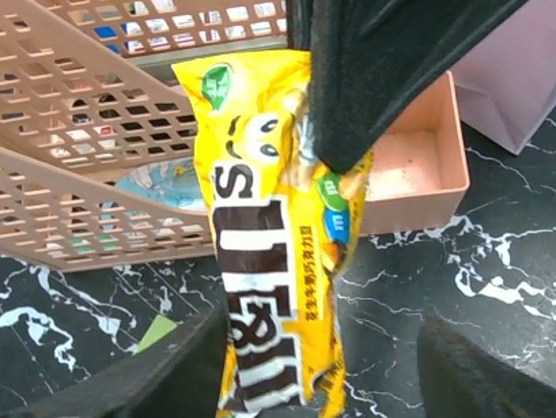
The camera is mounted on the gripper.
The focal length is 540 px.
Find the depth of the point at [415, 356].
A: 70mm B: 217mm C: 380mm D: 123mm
C
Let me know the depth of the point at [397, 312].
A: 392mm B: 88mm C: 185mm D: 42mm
A
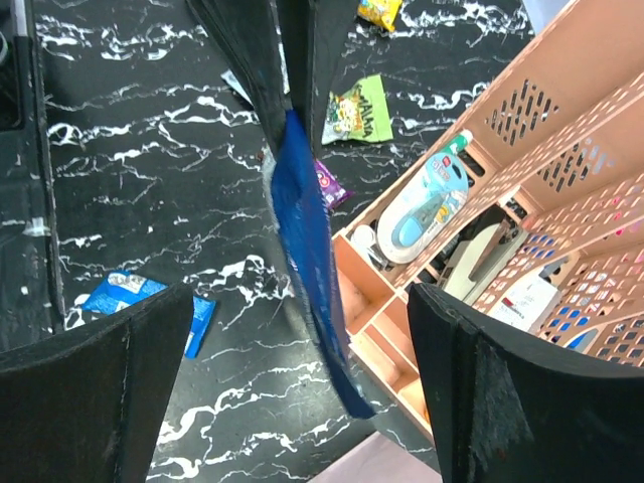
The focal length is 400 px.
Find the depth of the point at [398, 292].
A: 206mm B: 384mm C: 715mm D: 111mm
B
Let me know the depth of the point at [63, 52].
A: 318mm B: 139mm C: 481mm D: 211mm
C
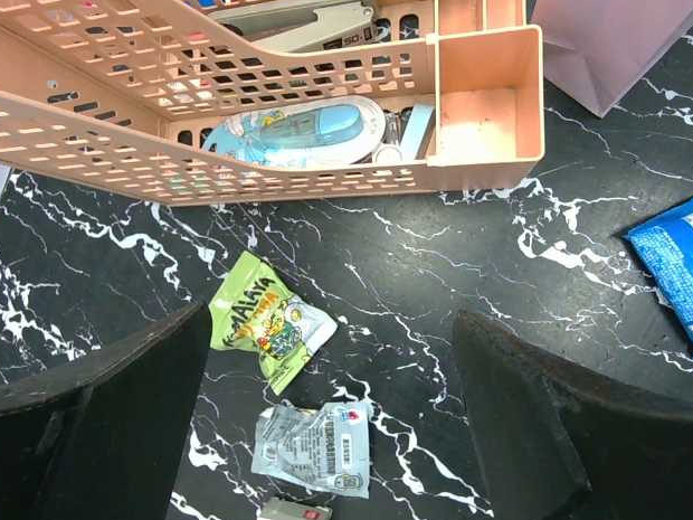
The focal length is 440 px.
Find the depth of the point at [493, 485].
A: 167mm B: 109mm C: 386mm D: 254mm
B
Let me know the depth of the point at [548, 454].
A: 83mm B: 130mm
A
